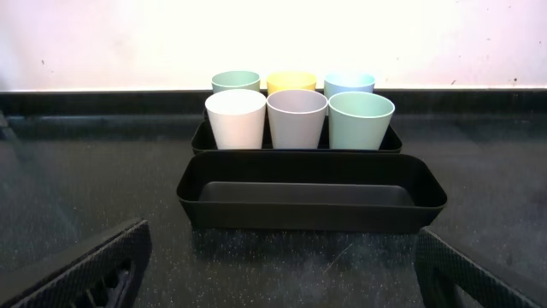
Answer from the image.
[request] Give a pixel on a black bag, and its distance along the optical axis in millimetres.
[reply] I don't see a black bag.
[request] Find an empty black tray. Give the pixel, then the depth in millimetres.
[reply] (299,196), 331 mm
